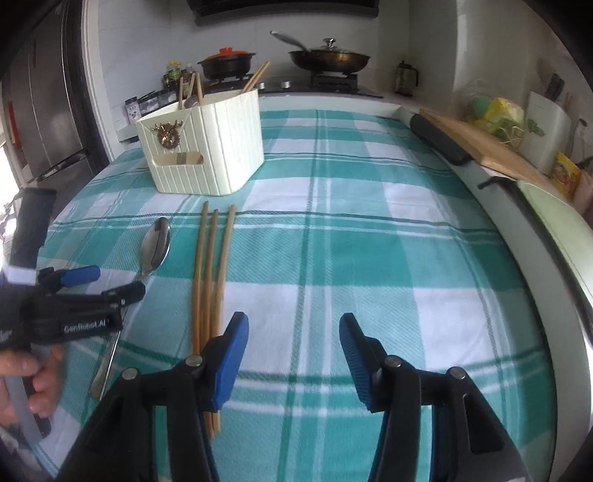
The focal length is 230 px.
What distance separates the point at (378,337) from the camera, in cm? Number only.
15.4
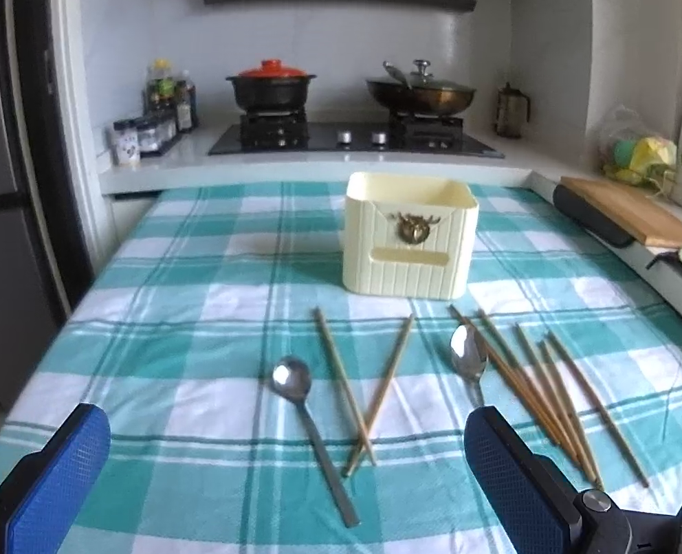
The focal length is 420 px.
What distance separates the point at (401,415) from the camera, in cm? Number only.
36.6
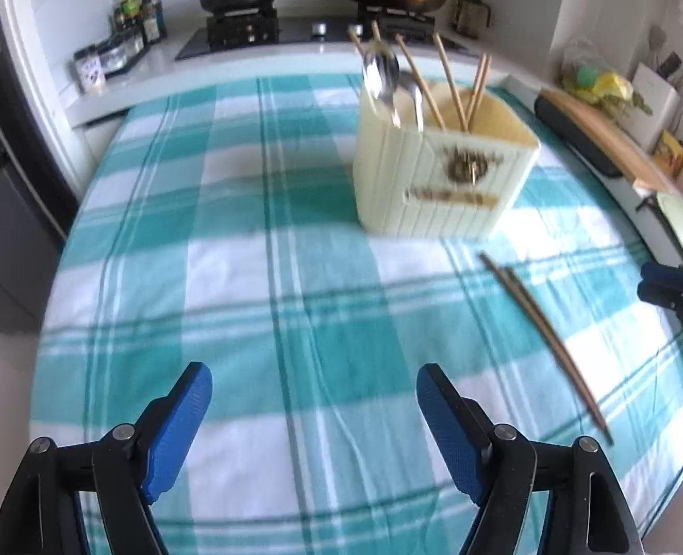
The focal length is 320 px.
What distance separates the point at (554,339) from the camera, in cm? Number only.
26.3
